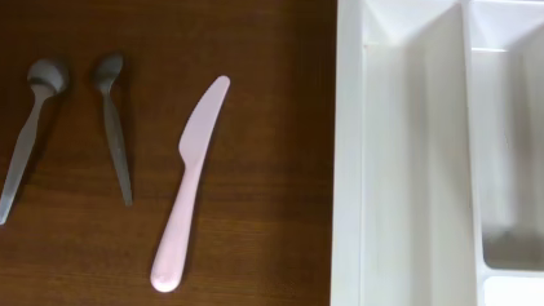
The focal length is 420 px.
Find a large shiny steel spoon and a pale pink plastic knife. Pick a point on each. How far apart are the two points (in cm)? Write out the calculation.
Large shiny steel spoon: at (47, 78), depth ≈ 32.5 cm
Pale pink plastic knife: at (171, 256), depth ≈ 30.1 cm
Offset in the image plane ≈ 17.2 cm
Depth offset = 32.5 - 30.1 = 2.4 cm
Distance = sqrt(offset in the image plane^2 + depth offset^2) = sqrt(17.2^2 + 2.4^2) = 17.4 cm
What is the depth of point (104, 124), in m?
0.33
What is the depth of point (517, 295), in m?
0.28
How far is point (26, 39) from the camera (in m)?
0.34
